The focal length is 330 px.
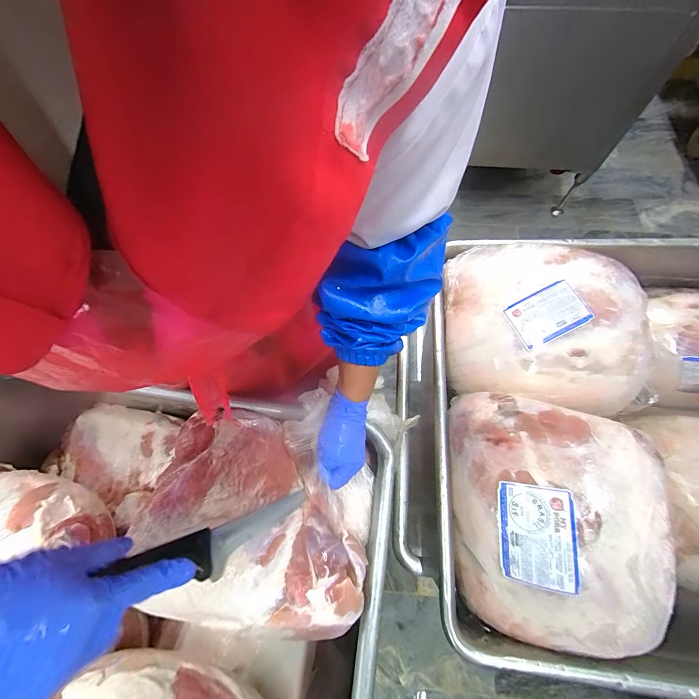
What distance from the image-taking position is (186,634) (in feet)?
1.786

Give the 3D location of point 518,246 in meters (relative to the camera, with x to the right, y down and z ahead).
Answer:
(0.292, -0.178, 0.564)

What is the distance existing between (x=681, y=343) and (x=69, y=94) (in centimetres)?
86.5

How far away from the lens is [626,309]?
499mm

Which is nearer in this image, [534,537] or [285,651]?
[534,537]

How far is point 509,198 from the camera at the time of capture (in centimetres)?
174.3

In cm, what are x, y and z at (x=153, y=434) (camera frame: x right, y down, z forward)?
(-37.6, 16.3, 62.4)

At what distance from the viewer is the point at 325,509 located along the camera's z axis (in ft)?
1.275

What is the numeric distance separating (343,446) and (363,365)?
0.098 meters

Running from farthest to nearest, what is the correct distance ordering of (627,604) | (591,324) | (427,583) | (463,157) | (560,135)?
(560,135) → (427,583) → (591,324) → (627,604) → (463,157)

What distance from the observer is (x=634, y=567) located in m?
0.346

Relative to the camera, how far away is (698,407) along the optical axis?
23.11 inches

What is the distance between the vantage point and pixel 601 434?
399 millimetres

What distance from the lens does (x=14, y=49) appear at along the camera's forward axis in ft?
0.382

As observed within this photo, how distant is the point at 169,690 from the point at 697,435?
33.56 inches

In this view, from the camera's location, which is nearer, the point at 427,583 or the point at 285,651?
the point at 285,651

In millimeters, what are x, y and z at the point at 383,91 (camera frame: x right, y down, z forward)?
(13, -98, 124)

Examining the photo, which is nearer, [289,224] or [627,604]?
[289,224]

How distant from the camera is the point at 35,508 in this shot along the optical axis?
426 mm

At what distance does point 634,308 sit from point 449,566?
47.2 cm

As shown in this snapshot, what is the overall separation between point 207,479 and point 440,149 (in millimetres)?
397

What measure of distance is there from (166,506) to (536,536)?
0.416m

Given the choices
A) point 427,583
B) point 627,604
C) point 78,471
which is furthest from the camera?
point 427,583
